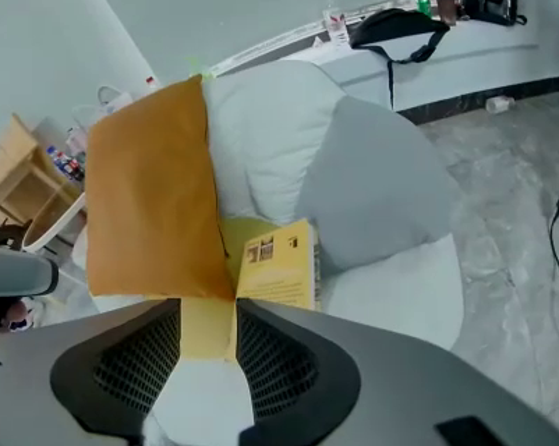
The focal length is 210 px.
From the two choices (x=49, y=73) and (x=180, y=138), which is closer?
(x=180, y=138)

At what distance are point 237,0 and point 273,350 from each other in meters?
1.042

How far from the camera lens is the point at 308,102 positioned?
0.371 m

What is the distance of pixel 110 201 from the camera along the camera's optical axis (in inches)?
13.74

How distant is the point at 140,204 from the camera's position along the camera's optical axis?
0.349 metres

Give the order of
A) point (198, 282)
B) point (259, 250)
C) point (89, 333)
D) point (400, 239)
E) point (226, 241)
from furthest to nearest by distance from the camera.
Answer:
point (226, 241) > point (259, 250) > point (198, 282) > point (400, 239) > point (89, 333)

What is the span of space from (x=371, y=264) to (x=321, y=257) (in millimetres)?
90

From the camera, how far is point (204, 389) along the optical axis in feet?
1.072

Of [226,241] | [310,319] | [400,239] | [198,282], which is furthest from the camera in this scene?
[226,241]

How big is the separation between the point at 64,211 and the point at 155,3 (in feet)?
4.002

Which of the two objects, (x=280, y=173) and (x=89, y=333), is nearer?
(x=89, y=333)

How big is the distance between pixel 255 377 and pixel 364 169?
0.307 m

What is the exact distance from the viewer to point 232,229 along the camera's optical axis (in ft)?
1.809

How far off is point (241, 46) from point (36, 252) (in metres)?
1.216

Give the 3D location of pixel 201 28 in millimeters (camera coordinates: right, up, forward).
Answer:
(-265, 806, 618)

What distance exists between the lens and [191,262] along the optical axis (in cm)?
37.0

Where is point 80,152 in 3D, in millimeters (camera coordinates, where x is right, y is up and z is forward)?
(-1103, 382, 798)

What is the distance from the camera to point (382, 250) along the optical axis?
0.318m

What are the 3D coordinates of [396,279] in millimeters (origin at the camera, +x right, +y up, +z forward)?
(162, -78, 293)

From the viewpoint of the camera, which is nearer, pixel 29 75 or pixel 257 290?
pixel 257 290

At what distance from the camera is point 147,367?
7.5 centimetres

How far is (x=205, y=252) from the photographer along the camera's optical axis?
39.2 centimetres

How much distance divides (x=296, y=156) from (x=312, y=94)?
12.4cm
